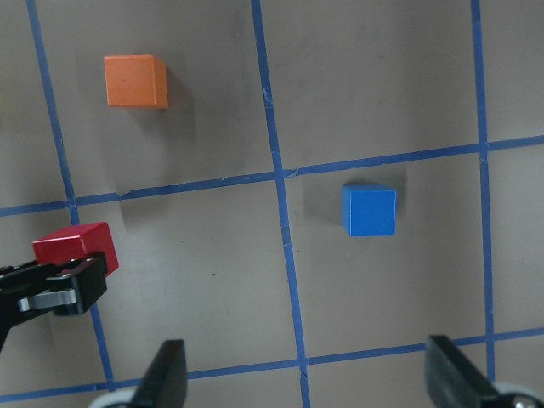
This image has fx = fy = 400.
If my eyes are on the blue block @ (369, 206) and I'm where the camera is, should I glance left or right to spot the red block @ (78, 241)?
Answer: left
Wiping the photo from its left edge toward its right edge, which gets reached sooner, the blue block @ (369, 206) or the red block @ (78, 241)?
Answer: the red block
